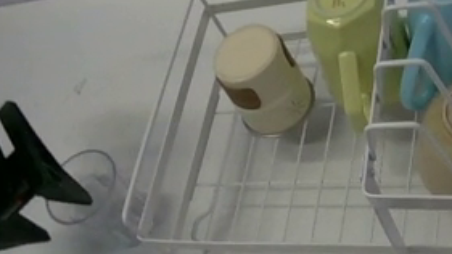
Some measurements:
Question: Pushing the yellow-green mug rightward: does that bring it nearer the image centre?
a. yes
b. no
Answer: b.

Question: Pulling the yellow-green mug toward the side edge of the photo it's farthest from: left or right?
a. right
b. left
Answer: b.

